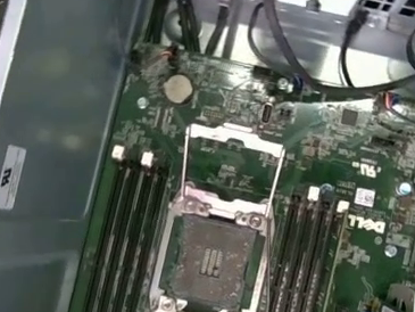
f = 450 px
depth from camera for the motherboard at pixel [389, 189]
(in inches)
12.1 in

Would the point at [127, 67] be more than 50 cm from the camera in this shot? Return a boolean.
false

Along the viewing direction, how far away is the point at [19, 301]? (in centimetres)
25.1 cm

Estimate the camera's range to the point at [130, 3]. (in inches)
12.8 in

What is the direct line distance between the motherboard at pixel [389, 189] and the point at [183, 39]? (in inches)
7.3 in

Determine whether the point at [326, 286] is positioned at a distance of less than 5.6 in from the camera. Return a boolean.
false

